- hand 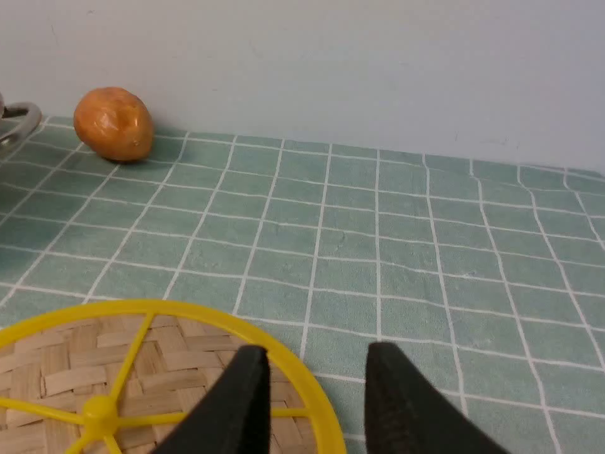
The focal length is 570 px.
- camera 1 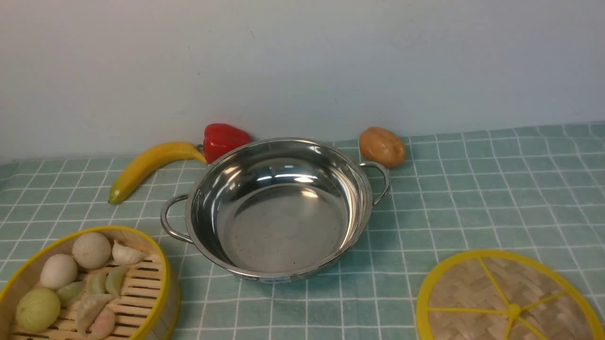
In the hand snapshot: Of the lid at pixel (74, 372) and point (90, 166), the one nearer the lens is the lid at pixel (74, 372).
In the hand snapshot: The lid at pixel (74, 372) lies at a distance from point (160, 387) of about 4.5 centimetres.
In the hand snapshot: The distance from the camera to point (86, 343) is 30.9 centimetres.
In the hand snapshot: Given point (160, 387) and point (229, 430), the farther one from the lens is point (160, 387).
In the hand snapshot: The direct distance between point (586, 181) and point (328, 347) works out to 34.1 centimetres.
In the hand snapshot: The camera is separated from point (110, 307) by 33.8 centimetres.
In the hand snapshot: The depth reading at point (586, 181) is 53.8 centimetres.
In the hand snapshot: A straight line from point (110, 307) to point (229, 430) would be 27.9 centimetres long.
